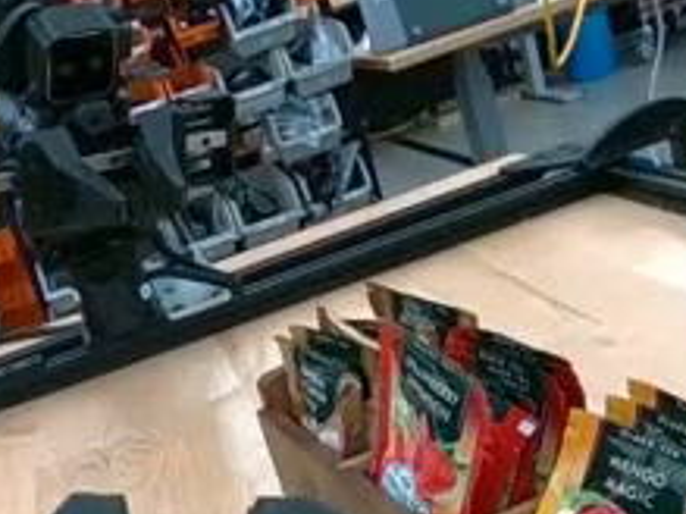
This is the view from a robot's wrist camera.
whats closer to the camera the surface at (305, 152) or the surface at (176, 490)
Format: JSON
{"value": "surface at (176, 490)"}
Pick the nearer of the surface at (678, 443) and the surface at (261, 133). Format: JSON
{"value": "surface at (678, 443)"}
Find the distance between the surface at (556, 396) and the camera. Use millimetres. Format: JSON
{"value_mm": 366}
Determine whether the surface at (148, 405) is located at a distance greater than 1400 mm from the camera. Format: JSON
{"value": false}
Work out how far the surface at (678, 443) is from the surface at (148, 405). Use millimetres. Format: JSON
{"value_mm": 380}
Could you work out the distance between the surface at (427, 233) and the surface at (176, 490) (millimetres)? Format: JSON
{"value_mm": 324}
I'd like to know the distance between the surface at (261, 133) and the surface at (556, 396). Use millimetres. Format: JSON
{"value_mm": 2063}
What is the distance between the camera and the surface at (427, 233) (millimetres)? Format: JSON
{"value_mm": 770}
